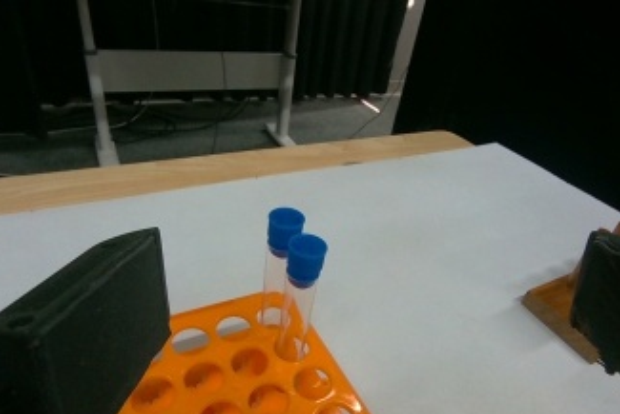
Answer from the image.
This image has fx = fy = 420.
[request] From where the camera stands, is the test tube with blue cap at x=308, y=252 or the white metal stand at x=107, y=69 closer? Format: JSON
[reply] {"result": "test tube with blue cap"}
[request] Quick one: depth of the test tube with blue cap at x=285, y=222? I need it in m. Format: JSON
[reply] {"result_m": 0.186}
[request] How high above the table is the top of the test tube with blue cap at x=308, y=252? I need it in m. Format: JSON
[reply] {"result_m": 0.116}
